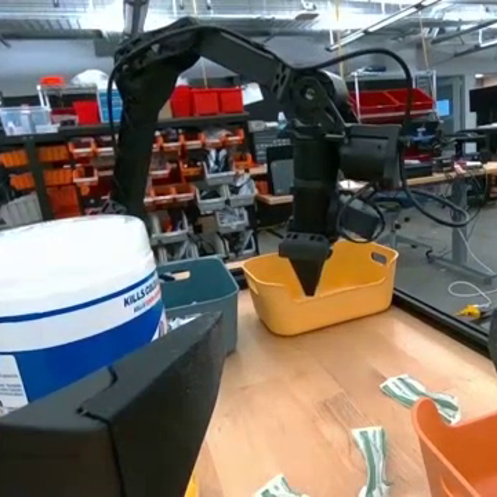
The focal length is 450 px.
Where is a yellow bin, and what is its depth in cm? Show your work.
Location: (355, 290)
Edges: (253, 299), (394, 274)
Size in the image = sqrt((394 - 253)^2 + (299 - 274)^2) = 143 px
Actual size: about 19.4 cm
Distance from the camera = focal length * actual size / size in the image = 450 * 19.4 / 143 = 61.0 cm
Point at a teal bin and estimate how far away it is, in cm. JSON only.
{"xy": [202, 289], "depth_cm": 67.5}
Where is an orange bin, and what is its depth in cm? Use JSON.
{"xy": [481, 463], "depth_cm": 30.9}
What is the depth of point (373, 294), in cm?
60.7
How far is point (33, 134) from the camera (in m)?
2.138
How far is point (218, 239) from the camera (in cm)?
229.2
